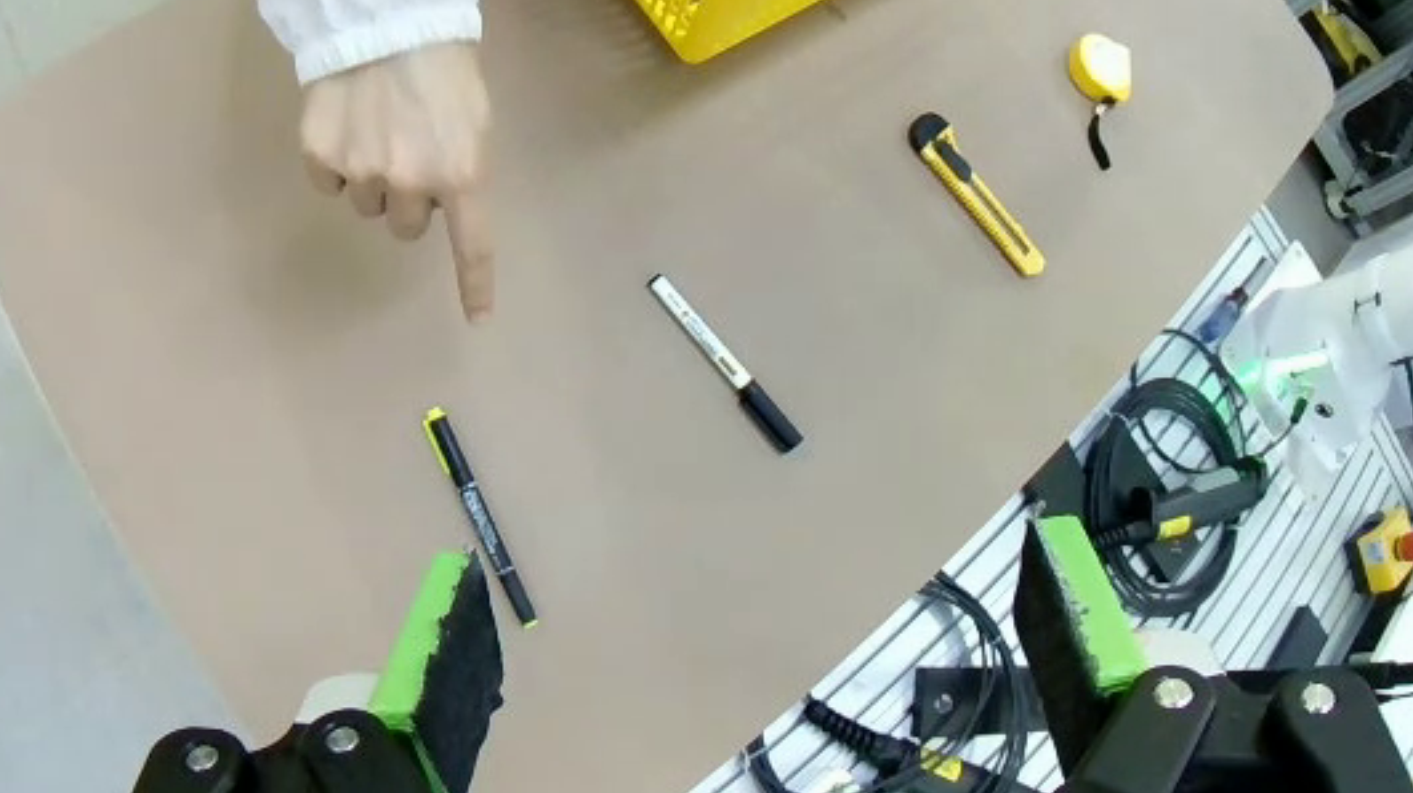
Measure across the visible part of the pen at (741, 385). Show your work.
Actual span ≈ 13.5 cm
Opposite edges: (652, 278), (792, 446)
Apparent span = sqrt((792 - 652)^2 + (446 - 278)^2) = 219 px
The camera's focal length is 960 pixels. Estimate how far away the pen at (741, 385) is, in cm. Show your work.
Depth = focal length * actual span / apparent span = 960 * 13.5 / 219 = 59.2 cm
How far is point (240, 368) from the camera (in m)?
0.511
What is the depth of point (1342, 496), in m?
0.921
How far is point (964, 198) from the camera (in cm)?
68.6
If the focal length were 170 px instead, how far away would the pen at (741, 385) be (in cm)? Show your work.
Depth = focal length * actual span / apparent span = 170 * 13.5 / 219 = 10.5 cm
